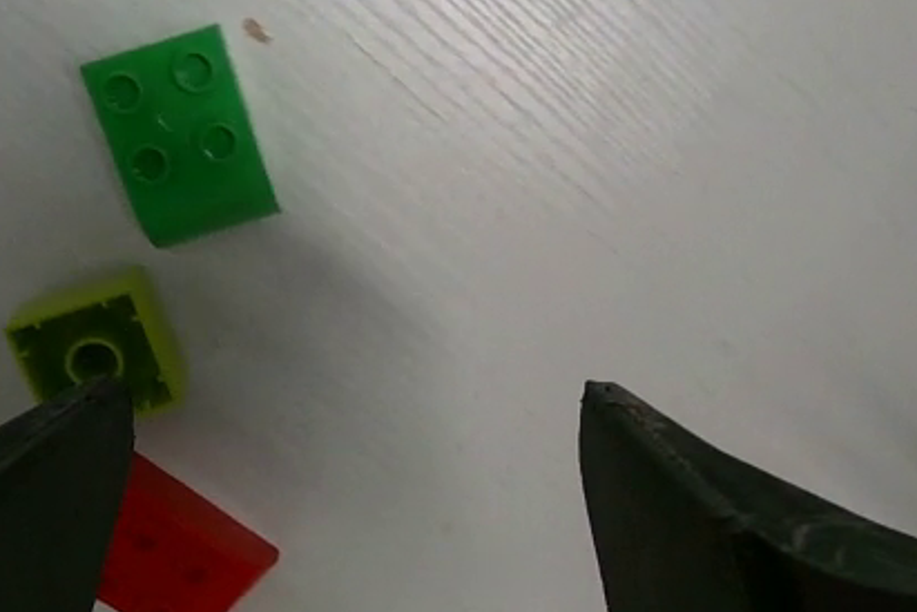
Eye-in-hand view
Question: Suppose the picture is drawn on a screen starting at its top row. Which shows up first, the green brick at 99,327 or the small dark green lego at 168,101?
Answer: the small dark green lego

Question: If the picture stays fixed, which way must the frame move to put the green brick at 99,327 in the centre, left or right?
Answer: left

